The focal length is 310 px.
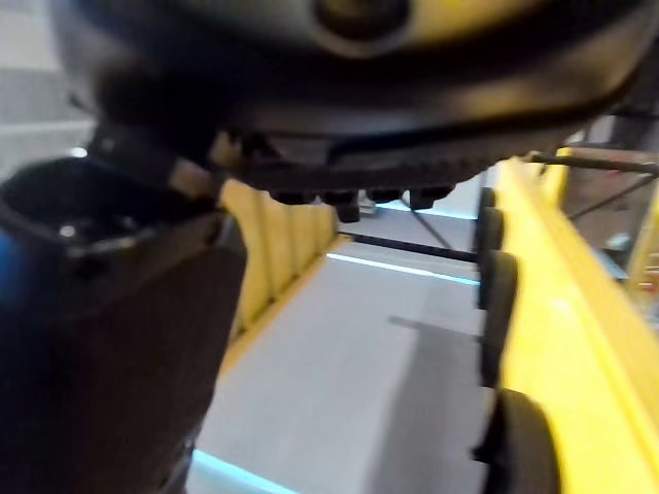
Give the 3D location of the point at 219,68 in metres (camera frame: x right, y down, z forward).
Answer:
(-0.015, -0.024, 0.040)

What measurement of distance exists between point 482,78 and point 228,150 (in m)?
0.039

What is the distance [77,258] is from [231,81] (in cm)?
2.8

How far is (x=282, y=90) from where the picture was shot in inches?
1.64

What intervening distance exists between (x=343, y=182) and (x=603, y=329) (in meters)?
0.276

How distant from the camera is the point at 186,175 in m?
0.045

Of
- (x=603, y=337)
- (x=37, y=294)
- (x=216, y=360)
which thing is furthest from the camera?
(x=603, y=337)

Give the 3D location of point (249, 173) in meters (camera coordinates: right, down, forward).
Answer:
(-0.019, -0.018, 0.068)

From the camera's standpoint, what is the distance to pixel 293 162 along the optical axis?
65 mm

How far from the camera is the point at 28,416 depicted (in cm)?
3.4

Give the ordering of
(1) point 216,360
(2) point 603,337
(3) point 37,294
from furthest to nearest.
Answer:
(2) point 603,337 → (1) point 216,360 → (3) point 37,294

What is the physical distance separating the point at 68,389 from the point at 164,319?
0.013 metres

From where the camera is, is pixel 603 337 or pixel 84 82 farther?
pixel 603 337

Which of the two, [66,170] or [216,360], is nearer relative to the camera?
[66,170]

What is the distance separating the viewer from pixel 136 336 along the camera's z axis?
0.042 meters

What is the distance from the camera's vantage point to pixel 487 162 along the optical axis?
6.5cm

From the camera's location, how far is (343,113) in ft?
0.150

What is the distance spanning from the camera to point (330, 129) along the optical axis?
0.050m

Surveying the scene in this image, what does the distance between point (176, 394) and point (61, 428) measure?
0.015 meters

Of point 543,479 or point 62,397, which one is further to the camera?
point 543,479

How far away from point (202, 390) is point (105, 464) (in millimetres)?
16

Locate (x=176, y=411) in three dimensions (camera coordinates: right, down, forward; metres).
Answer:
(-0.026, 0.026, 0.051)

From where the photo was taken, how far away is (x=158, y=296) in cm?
4.4
